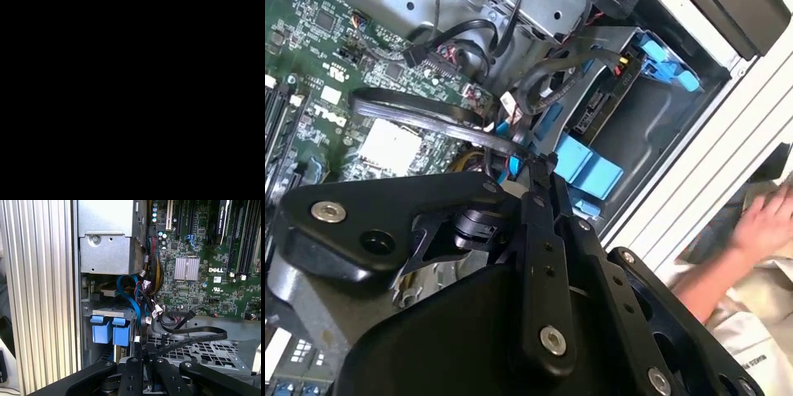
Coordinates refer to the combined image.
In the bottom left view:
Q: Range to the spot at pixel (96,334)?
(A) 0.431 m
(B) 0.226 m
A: B
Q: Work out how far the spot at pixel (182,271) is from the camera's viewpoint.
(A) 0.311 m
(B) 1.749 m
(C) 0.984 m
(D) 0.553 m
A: A
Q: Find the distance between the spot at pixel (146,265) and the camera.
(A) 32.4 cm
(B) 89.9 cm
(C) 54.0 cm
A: A
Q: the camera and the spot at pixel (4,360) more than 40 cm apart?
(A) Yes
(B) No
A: A
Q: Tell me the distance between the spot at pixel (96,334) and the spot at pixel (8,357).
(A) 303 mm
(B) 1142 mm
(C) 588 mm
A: C
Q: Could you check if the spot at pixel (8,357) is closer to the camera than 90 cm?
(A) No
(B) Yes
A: B
